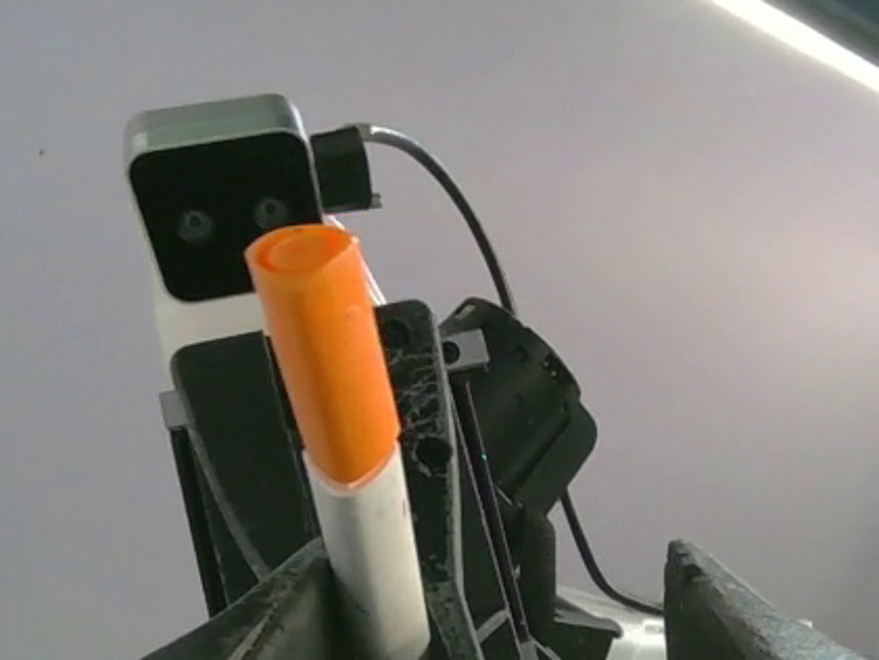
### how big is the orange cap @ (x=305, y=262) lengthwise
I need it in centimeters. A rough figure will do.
About 3 cm, I think.

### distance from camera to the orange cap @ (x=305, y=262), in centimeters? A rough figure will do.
It's about 10 cm away.

